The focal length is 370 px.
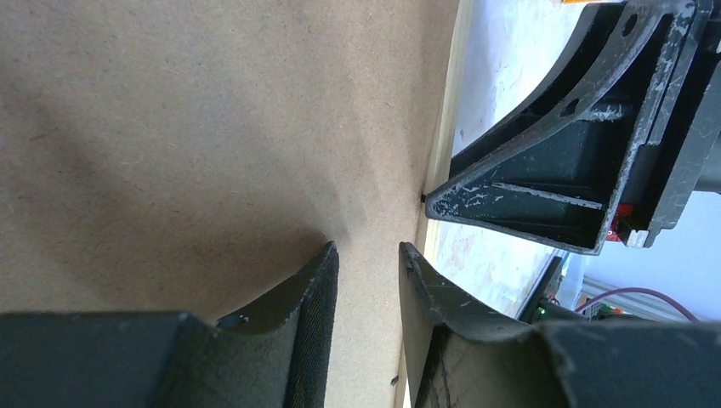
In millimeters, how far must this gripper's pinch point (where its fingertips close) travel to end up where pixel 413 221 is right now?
61

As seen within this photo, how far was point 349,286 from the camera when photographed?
0.173 meters

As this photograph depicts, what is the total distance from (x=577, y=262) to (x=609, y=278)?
0.128m

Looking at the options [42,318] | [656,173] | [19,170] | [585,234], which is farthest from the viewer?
[585,234]

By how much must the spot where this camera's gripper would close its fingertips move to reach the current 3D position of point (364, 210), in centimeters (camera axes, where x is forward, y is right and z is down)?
(1.8, -0.1, -1.6)

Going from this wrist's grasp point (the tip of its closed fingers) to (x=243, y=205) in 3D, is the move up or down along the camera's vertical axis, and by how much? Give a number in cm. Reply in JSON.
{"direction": "up", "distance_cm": 1.9}

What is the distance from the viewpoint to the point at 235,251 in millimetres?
120

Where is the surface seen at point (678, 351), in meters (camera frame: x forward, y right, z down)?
(0.032, 0.028, 0.013)

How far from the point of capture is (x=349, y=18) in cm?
13.2

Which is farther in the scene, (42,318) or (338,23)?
(338,23)

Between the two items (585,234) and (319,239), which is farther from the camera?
(585,234)

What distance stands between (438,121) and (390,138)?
3.8 cm

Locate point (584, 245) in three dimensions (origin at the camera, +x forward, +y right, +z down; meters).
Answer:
(0.167, 0.100, 0.019)

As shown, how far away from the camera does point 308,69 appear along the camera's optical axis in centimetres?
12.4

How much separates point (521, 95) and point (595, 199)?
0.152 meters

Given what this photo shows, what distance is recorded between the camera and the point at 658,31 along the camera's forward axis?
0.128 metres

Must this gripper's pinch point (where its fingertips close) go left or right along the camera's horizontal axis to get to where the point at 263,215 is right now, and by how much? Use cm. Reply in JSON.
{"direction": "left", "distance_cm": 3.5}

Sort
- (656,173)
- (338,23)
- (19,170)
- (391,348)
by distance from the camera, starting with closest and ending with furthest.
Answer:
1. (19,170)
2. (338,23)
3. (656,173)
4. (391,348)

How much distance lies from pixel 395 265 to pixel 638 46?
141 mm

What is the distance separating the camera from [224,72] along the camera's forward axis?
0.337ft

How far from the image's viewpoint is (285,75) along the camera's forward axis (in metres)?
0.118

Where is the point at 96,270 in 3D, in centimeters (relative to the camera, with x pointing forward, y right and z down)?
(9.3, -6.9, 1.7)

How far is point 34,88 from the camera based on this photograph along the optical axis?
0.252 ft

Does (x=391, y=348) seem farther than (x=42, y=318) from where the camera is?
Yes

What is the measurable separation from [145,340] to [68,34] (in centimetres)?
8.1

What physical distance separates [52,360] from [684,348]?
55 mm

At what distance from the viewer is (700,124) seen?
0.133m
